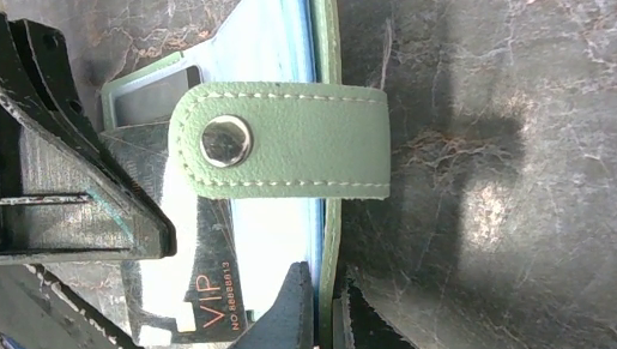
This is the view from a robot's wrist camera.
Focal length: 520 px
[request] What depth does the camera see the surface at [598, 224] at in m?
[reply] 0.111 m
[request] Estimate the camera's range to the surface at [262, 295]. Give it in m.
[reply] 0.171 m
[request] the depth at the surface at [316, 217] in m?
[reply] 0.121 m
